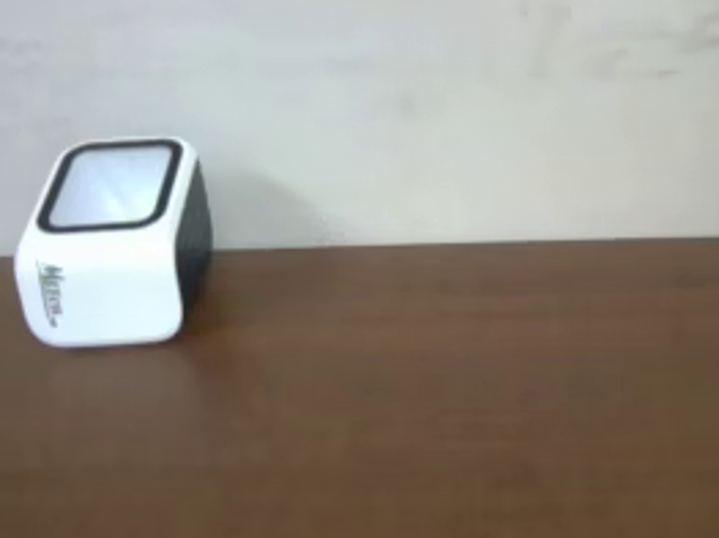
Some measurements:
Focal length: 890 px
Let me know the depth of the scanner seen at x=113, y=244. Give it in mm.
around 534 mm

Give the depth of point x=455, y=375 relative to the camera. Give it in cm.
around 47 cm

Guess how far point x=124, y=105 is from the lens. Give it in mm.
around 644 mm

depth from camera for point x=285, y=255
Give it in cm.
around 65 cm

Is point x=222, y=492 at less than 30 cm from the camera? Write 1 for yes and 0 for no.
0

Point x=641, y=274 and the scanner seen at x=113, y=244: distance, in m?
around 0.32 m

